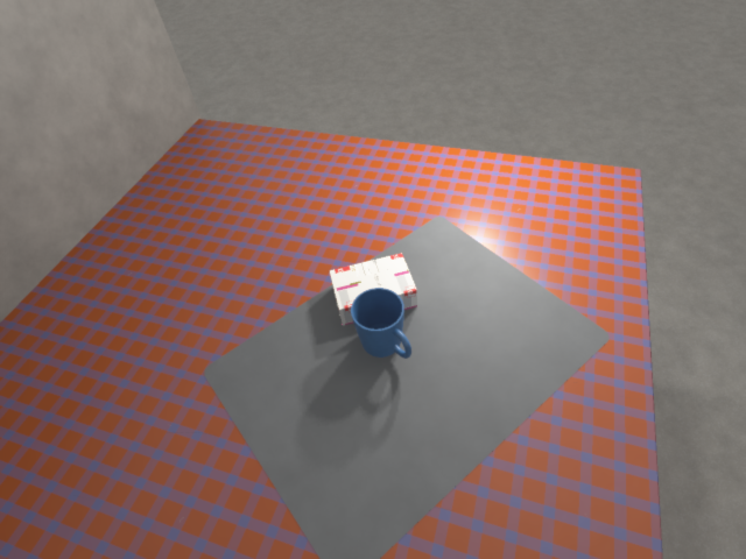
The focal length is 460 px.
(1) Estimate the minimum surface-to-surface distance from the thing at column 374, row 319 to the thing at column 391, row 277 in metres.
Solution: 0.009
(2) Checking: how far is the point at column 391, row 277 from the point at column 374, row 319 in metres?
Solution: 0.075
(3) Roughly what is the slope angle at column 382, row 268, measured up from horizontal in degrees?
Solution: 0
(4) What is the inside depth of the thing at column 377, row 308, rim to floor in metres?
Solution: 0.082
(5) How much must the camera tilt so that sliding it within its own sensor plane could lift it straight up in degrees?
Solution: 50
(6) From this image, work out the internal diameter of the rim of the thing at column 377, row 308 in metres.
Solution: 0.073
